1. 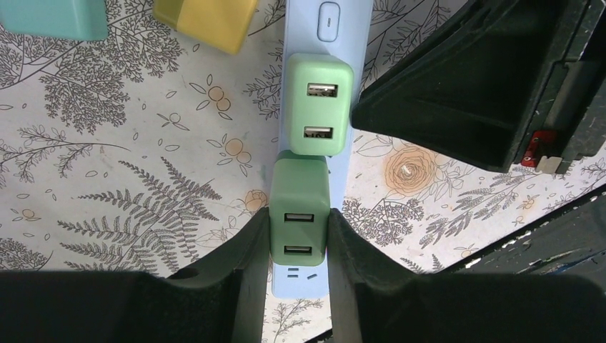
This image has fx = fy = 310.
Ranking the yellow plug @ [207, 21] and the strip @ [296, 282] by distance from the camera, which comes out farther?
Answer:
strip
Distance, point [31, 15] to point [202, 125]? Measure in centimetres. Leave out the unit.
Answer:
9.5
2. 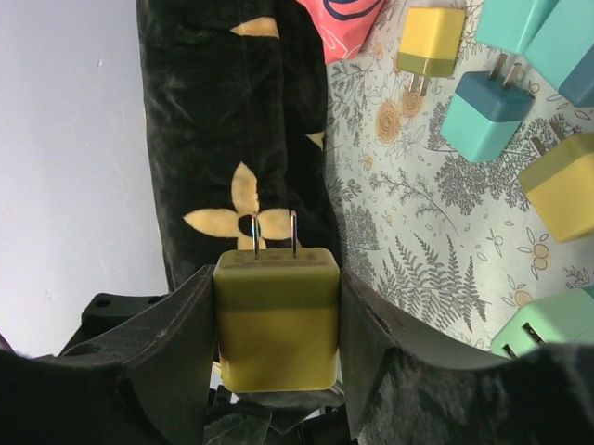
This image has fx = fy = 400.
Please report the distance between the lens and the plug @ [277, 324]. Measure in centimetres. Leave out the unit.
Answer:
12.8
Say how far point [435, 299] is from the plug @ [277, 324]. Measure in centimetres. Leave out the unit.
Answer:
26.1
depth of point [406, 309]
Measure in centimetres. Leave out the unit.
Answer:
39.6
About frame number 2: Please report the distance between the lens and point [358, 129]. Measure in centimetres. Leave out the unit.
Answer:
43.7
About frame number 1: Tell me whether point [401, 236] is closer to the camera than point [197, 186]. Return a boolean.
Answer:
false
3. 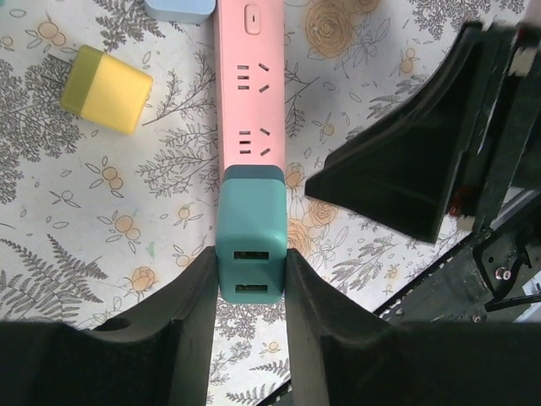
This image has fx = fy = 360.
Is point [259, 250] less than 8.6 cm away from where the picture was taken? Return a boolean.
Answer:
false
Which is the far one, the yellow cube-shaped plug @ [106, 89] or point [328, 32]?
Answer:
point [328, 32]
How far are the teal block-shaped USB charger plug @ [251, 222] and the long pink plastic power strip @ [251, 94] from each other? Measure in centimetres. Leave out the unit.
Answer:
13.7
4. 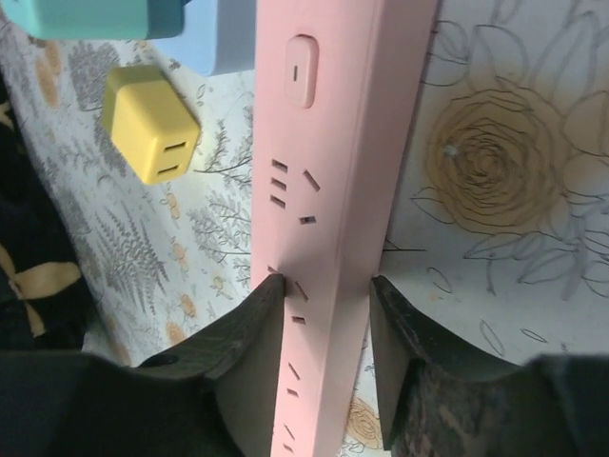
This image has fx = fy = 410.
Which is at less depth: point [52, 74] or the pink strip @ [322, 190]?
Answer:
pink strip @ [322, 190]
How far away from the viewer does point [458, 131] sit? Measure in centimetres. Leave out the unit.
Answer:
11.5
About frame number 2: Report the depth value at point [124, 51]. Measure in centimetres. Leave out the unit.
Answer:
67.6
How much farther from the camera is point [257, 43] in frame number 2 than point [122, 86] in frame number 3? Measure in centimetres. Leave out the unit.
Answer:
24.1
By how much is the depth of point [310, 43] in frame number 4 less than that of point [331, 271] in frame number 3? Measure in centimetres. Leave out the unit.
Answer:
21.5
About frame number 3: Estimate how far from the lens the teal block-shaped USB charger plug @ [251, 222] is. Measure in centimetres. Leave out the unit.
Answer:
13.1
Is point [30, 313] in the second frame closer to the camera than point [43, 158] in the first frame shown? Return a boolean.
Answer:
false
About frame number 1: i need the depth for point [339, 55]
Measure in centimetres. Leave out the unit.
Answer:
16.2
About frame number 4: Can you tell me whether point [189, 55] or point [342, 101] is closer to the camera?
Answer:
point [342, 101]
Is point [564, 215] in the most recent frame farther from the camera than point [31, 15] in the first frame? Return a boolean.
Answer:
false
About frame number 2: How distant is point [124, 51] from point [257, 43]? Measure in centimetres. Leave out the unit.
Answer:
34.4
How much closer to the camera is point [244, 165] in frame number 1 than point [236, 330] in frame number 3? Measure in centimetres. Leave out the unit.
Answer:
8.3
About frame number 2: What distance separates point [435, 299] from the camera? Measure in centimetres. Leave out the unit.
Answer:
35.3
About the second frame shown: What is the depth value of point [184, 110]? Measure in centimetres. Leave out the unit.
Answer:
47.7
